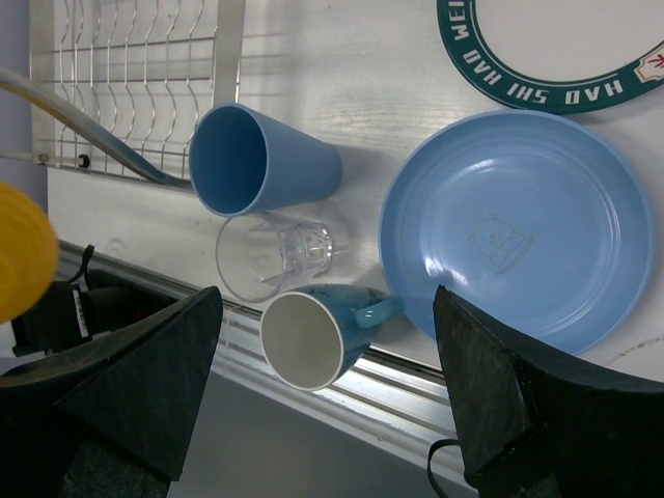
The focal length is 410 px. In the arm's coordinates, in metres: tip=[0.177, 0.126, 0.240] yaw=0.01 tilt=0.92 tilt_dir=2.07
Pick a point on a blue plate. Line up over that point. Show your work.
Blue plate: pixel (515, 210)
Where the gripper would land: (480, 246)
Gap right in the picture ≈ 0.026 m
Gap up in the picture ≈ 0.031 m
Picture right, in the arm's axes = (cos(yaw), sin(yaw)) = (cos(0.01), sin(0.01)) = (1.000, 0.010)
Picture up, in the arm's axes = (-sin(yaw), cos(yaw)) = (-0.010, 1.000)
Move = gap right * picture right + gap up * picture up = 0.026 * (1.000, 0.010) + 0.031 * (-0.010, 1.000) = (0.026, 0.031) m
Target = tip + move = (0.177, 0.126) + (0.026, 0.031) = (0.203, 0.157) m
Length of the move = sqrt(0.026^2 + 0.031^2) = 0.040 m
Lined up to begin with (within 0.02 m)? 0.040 >= 0.02, so no
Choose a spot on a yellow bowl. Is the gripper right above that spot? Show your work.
Yellow bowl: pixel (28, 241)
Where the gripper would land: (480, 246)
Gap right in the picture ≈ -0.263 m
Gap up in the picture ≈ 0.008 m
Picture right, in the arm's axes = (cos(yaw), sin(yaw)) = (cos(0.01), sin(0.01)) = (1.000, 0.010)
Picture up, in the arm's axes = (-sin(yaw), cos(yaw)) = (-0.010, 1.000)
Move = gap right * picture right + gap up * picture up = -0.263 * (1.000, 0.010) + 0.008 * (-0.010, 1.000) = (-0.263, 0.005) m
Target = tip + move = (0.177, 0.126) + (-0.263, 0.005) = (-0.086, 0.131) m
Length of the move = sqrt((-0.263)^2 + 0.005^2) = 0.263 m
Lined up (within 0.02 m)? 0.263 >= 0.02, so no
